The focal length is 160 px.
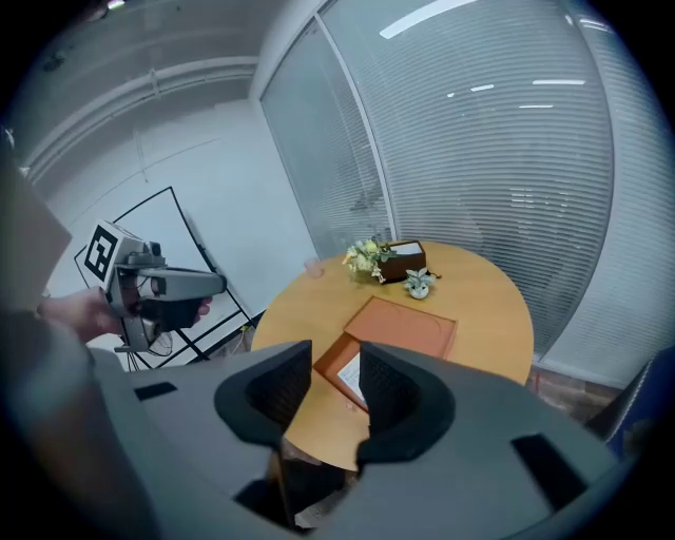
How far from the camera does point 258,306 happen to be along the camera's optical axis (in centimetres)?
183.9

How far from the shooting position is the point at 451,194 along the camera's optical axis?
640 millimetres

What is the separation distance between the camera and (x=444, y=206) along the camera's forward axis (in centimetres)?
69.8

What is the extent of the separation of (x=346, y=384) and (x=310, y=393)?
0.101 metres

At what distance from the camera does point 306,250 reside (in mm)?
2001

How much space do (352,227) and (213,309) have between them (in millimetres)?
1649

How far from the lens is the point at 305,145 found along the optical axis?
116.5cm

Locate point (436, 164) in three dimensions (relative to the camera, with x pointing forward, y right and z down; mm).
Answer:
(618, 478, -493)

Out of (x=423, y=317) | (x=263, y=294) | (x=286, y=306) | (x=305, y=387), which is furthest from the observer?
(x=263, y=294)

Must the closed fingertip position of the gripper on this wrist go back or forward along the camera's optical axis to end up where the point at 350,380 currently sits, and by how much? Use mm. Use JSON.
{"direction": "forward", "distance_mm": 214}

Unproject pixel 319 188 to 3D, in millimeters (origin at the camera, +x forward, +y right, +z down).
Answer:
(1347, -158, -702)

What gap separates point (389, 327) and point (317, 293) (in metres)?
0.410

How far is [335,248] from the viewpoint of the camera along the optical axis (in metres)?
1.648

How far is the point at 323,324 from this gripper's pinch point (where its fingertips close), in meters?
0.460

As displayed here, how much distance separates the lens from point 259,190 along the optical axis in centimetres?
157.7

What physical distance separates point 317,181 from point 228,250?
3.890 feet

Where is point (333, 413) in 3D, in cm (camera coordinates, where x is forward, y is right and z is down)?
(28.3, -0.6, 33.2)

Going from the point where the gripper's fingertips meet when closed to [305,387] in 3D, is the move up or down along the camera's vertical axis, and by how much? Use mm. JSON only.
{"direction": "down", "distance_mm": 28}

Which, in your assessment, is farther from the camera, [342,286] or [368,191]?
[368,191]

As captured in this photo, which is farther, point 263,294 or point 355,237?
point 263,294

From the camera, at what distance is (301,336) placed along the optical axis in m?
0.514

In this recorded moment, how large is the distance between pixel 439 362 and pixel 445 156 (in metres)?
0.874

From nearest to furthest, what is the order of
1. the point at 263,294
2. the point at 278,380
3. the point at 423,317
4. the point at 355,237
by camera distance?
1. the point at 278,380
2. the point at 423,317
3. the point at 355,237
4. the point at 263,294

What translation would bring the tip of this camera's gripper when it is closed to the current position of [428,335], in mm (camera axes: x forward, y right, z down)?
(205, 212, 102)

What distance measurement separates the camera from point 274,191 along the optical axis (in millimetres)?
1655

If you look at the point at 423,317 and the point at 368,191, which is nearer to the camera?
the point at 423,317

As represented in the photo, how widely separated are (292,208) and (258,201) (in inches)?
15.51
